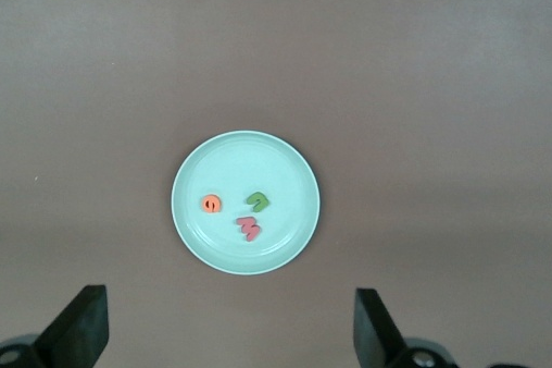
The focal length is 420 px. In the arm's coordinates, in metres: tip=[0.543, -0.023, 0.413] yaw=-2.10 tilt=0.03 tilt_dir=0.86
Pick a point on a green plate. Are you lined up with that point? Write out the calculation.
Green plate: at (275, 162)
Where the gripper would land: (259, 154)
Error right in the image ≈ 0.021 m
Error up in the image ≈ -0.011 m
Image right, in the arm's axes = (cos(yaw), sin(yaw)) = (cos(-2.10), sin(-2.10)) = (-0.505, -0.863)
Image up, in the arm's axes = (-sin(yaw), cos(yaw)) = (0.863, -0.505)
Move = error right · image right + error up · image up = 0.021 · (-0.505, -0.863) + (-0.011) · (0.863, -0.505) = (-0.020, -0.013) m
Target = tip + move = (0.543, -0.023) + (-0.020, -0.013) = (0.523, -0.036) m
Length of the move = √((-0.020)² + (-0.013)²) = 0.024 m
Lined up (within 0.02 m)? 0.024 ≥ 0.02, so no
